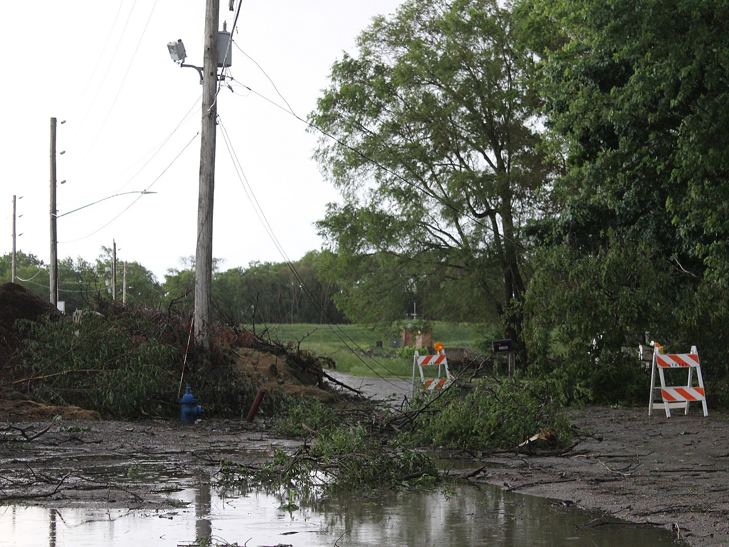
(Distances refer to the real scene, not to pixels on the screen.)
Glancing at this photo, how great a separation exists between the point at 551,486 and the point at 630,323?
1014 centimetres

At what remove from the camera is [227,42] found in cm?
1808

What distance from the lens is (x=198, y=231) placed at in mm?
17258

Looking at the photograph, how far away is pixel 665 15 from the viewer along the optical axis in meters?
15.5

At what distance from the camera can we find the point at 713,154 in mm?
16379

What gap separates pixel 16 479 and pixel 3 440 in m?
3.31

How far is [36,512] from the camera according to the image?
21.7ft

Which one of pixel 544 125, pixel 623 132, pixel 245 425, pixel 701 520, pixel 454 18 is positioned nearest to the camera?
pixel 701 520

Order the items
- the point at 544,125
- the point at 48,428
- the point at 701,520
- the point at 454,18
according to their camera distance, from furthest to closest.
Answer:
1. the point at 454,18
2. the point at 544,125
3. the point at 48,428
4. the point at 701,520

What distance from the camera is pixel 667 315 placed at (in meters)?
17.5

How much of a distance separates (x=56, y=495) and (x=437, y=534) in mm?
3626

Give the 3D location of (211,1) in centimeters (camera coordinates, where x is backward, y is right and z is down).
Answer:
(-1778, -335, -594)

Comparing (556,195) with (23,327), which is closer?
(23,327)

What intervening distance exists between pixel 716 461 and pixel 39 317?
13677 millimetres

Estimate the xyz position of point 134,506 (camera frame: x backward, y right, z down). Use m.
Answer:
(-6.91, -1.95, 1.99)

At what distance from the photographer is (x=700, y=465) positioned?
9.49 m

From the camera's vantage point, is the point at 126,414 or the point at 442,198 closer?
the point at 126,414

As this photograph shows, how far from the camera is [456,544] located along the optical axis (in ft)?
18.7

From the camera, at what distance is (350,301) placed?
34.2 m

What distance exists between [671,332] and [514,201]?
14.3 metres

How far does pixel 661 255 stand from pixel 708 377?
3374 mm

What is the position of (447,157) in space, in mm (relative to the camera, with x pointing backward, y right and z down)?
(-32401, 3297, -4603)

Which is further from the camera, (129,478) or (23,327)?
(23,327)
